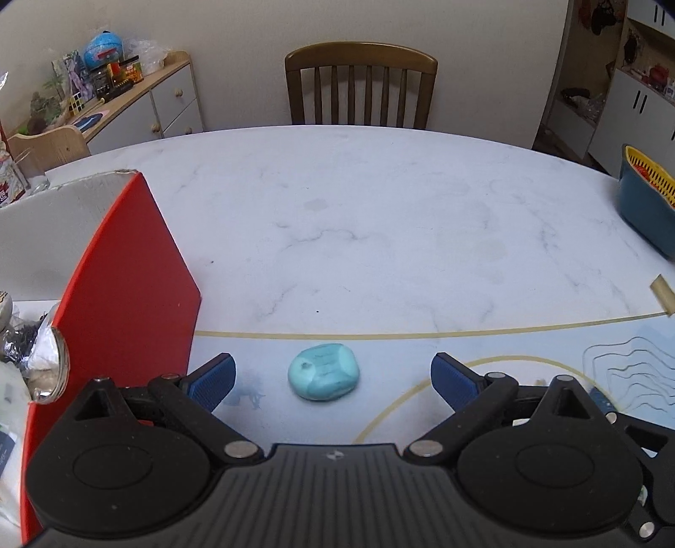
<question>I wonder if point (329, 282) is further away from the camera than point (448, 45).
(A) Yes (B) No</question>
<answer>(B) No</answer>
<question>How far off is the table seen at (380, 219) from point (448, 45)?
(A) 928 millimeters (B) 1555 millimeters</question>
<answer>(A) 928 millimeters</answer>
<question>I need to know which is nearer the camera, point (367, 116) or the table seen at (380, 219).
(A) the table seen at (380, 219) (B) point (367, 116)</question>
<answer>(A) the table seen at (380, 219)</answer>
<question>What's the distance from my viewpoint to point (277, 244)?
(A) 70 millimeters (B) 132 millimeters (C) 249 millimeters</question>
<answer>(C) 249 millimeters</answer>
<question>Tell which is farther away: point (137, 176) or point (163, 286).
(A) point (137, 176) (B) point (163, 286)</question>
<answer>(B) point (163, 286)</answer>
